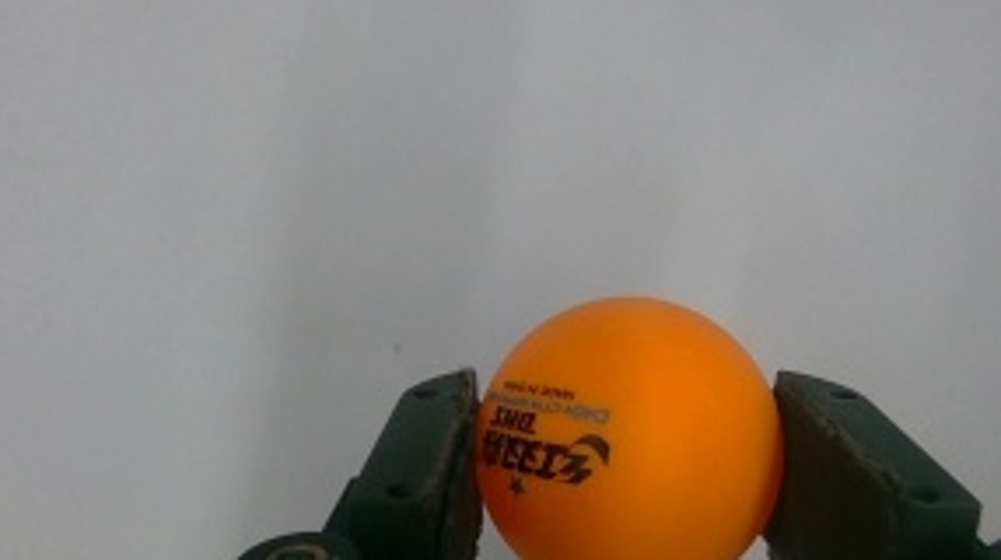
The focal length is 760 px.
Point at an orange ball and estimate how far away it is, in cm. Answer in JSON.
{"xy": [628, 428], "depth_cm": 7.5}
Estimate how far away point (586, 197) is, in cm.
21.5
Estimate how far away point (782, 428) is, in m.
0.09
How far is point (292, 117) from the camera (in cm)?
23.1
